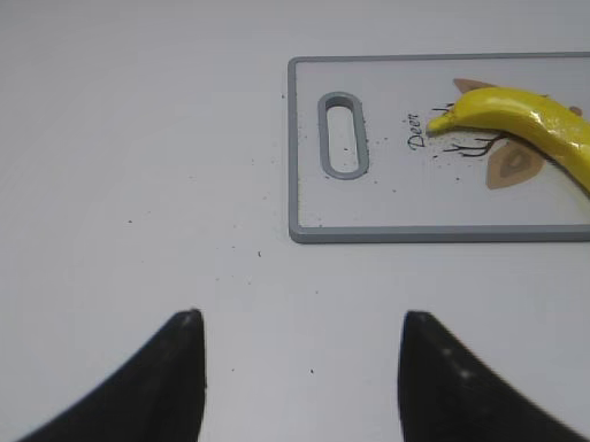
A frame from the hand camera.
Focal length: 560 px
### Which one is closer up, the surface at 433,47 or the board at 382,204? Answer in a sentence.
Of the surface at 433,47 and the board at 382,204, the shallower in depth is the board at 382,204.

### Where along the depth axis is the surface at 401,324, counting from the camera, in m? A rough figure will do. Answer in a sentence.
The surface at 401,324 sits 0.38 meters from the camera.

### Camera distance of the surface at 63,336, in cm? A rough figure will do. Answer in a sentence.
The depth of the surface at 63,336 is 38 centimeters.

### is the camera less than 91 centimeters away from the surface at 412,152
yes

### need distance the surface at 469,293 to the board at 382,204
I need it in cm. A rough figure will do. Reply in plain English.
Straight-line distance, the surface at 469,293 to the board at 382,204: 9 centimeters.

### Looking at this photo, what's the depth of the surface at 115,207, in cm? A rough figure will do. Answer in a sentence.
In this image, the depth of the surface at 115,207 is roughly 45 centimeters.

